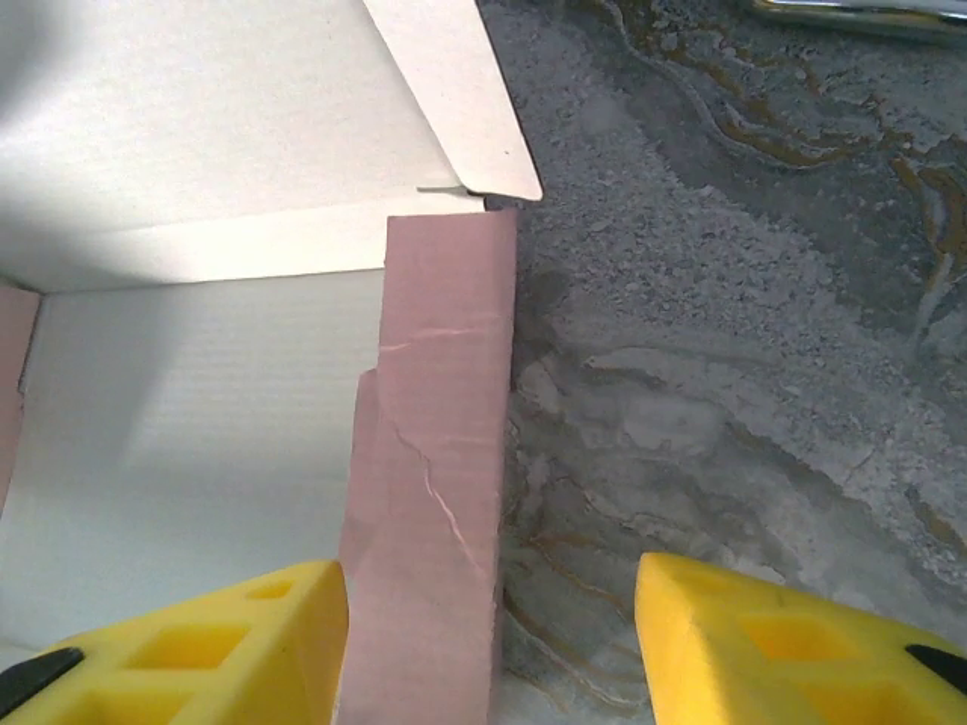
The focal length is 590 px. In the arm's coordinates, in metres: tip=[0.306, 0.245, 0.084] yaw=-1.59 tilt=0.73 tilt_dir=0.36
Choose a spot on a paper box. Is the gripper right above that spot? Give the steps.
Paper box: at (236, 150)
Going straight down, the gripper lands at: (572, 550)
Offset right in the picture ≈ -0.058 m
Offset up in the picture ≈ 0.090 m
Picture right, in the arm's axes = (cos(yaw), sin(yaw)) = (cos(-1.59), sin(-1.59)) = (-0.019, -1.000)
Picture up, in the arm's axes = (-sin(yaw), cos(yaw)) = (1.000, -0.019)
Move = offset right × picture right + offset up × picture up = -0.058 × (-0.019, -1.000) + 0.090 × (1.000, -0.019) = (0.091, 0.056) m
New position = tip + move = (0.306, 0.245) + (0.091, 0.056) = (0.397, 0.301) m
Distance to move = √(0.091² + 0.056²) = 0.107 m
Lined up (within 0.02 m)? 0.107 ≥ 0.02, so no
